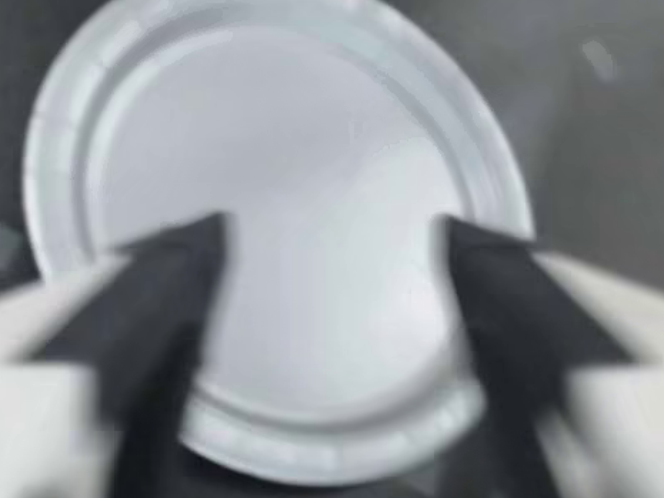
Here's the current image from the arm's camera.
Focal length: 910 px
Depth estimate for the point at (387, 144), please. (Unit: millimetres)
484 mm
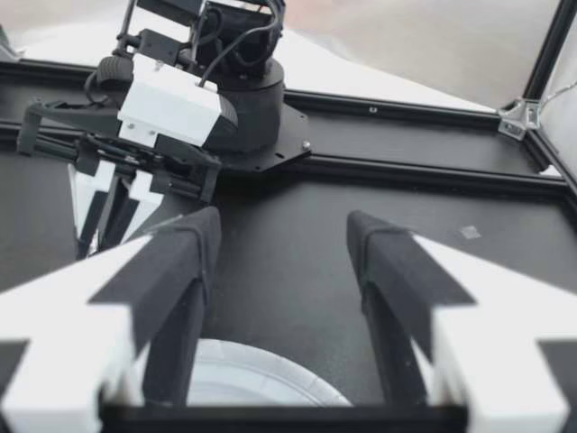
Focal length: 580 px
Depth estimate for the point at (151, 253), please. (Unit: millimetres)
92 mm
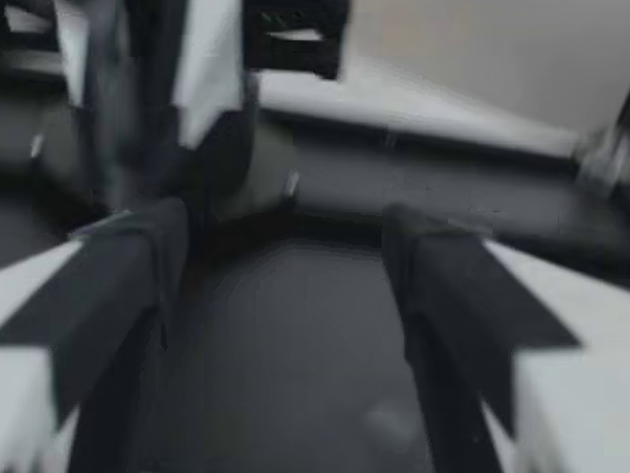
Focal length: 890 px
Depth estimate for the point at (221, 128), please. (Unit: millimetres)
597 mm
